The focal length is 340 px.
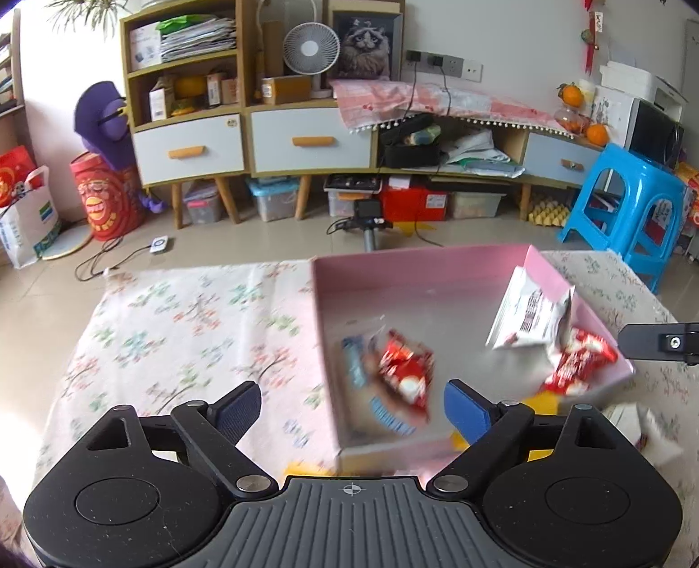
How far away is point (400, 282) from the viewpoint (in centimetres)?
34.2

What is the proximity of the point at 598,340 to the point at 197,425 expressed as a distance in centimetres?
30.1

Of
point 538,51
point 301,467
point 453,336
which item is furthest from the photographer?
point 538,51

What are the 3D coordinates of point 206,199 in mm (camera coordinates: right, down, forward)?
(-487, -293, 1051)

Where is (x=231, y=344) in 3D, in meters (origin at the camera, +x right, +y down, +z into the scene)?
(-0.106, 0.053, 0.286)

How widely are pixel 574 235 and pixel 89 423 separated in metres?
1.464

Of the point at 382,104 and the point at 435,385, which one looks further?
the point at 382,104

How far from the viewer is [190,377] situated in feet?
0.836

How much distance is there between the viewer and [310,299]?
0.335 meters

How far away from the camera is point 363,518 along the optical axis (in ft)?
0.159

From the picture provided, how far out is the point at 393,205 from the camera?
108.9 centimetres

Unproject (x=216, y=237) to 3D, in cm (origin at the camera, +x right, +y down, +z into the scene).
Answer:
(-43.7, -15.7, 104.6)

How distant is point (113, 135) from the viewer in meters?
0.835

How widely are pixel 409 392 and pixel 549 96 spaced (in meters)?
1.469

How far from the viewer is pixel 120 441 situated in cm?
7.2

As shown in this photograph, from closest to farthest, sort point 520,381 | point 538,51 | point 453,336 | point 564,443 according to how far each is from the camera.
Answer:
point 564,443
point 520,381
point 453,336
point 538,51

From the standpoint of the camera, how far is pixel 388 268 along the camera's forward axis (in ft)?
1.089

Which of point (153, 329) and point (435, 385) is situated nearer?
point (435, 385)

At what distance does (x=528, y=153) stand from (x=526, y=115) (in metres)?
0.137

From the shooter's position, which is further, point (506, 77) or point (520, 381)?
point (506, 77)

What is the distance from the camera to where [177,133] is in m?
0.850

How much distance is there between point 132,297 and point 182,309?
7.9 centimetres

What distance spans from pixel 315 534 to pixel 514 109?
1.257 metres
